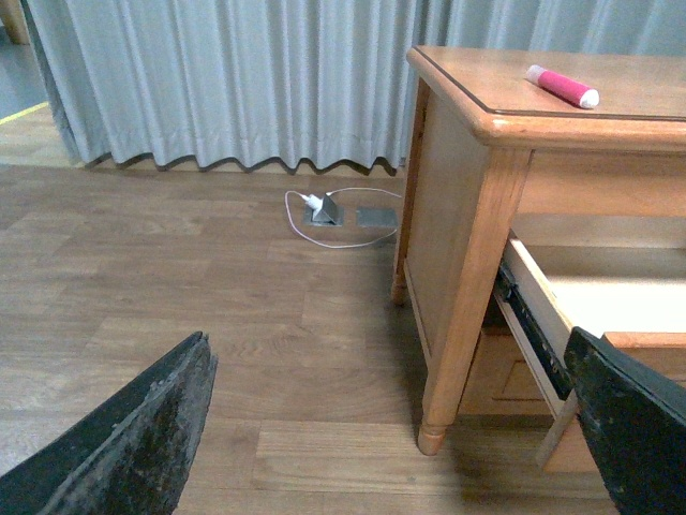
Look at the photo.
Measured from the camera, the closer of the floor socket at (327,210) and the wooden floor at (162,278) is the wooden floor.
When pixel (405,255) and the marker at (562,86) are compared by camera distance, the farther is pixel (405,255).
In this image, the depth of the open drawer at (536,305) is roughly 14.9 inches.
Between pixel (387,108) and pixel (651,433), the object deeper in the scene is pixel (387,108).
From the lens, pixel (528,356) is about 15.1 inches away.
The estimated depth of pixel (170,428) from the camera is 3.2 inches.
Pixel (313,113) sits 58.5 inches from the camera.
